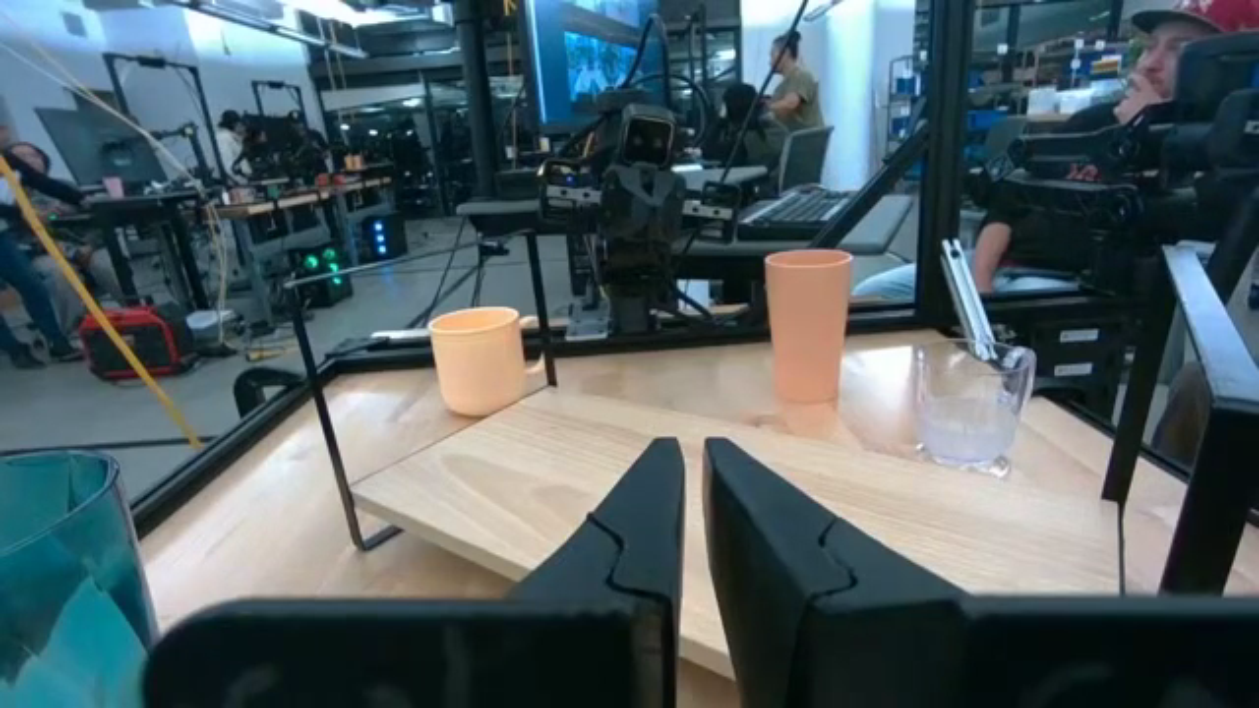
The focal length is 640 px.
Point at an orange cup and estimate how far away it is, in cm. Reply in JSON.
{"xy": [807, 274], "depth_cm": 54.1}
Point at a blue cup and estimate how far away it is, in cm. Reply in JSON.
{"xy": [75, 606], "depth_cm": 17.7}
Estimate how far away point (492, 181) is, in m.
1.197
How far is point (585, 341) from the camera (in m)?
0.765
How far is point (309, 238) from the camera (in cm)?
484.3
